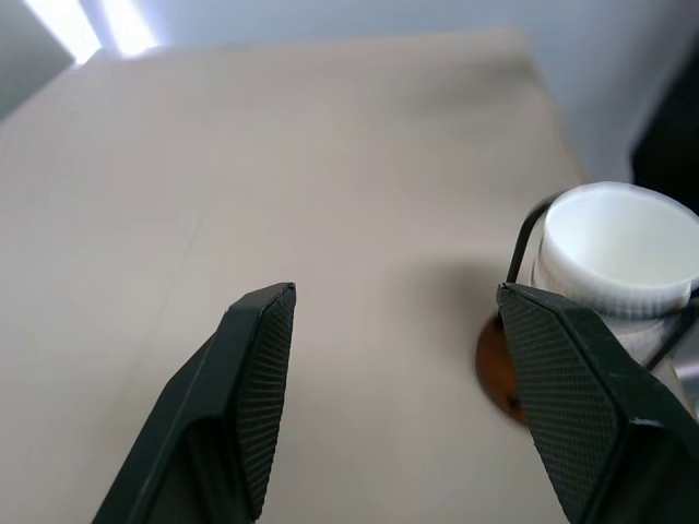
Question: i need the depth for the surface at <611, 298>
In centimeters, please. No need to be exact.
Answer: Roughly 19 cm.

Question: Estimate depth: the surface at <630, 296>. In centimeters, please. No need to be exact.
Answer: Estimated at 19 cm.

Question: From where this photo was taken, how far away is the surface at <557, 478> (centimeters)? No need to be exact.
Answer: 8 cm.

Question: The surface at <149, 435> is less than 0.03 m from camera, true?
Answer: No

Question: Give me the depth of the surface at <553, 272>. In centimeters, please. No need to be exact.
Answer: Looks like 21 cm.

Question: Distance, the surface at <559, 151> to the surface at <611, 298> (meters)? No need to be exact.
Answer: 0.33 m or so.

